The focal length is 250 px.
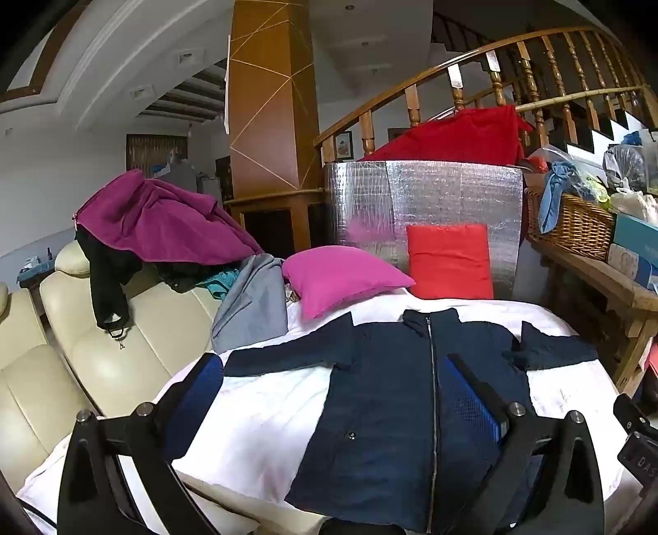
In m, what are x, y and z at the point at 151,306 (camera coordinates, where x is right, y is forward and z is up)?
(-0.522, 0.614, -0.073)

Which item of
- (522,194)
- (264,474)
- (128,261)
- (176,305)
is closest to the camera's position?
(264,474)

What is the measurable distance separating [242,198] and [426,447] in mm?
1210

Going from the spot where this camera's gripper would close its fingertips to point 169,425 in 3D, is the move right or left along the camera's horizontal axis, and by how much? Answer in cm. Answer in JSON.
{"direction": "left", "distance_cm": 5.1}

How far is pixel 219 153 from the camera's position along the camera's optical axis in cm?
408.6

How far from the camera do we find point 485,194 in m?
0.989

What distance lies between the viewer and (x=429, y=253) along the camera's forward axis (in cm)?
108.6

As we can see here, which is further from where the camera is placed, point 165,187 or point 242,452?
point 165,187

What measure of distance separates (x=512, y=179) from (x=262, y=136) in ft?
3.967

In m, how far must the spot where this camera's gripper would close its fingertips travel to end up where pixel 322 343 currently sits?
0.516

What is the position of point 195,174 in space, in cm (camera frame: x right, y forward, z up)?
(-230.1, 367.6, 186.9)

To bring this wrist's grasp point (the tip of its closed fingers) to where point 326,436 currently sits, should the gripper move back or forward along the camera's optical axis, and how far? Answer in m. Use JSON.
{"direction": "forward", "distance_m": 0.276}

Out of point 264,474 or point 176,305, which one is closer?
point 264,474

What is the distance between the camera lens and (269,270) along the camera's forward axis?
3.080 feet

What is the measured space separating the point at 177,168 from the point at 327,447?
4403 millimetres

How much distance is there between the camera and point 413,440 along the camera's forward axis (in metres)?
0.364

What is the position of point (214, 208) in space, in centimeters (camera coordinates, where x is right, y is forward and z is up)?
(-42.5, 85.2, 27.3)

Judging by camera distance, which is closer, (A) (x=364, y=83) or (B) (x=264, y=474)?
(B) (x=264, y=474)

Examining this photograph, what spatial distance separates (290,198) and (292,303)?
0.488m

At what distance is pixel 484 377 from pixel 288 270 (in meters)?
0.716

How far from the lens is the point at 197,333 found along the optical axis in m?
0.711

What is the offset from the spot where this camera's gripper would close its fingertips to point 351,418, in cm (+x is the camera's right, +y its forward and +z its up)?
(4.5, 31.0, -23.0)

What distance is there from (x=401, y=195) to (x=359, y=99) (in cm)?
348.0

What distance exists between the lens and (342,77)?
3135 millimetres

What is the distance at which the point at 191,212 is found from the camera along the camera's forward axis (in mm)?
738

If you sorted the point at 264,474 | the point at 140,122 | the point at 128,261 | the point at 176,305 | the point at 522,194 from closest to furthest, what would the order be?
the point at 264,474, the point at 128,261, the point at 176,305, the point at 522,194, the point at 140,122

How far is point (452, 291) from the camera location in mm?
966
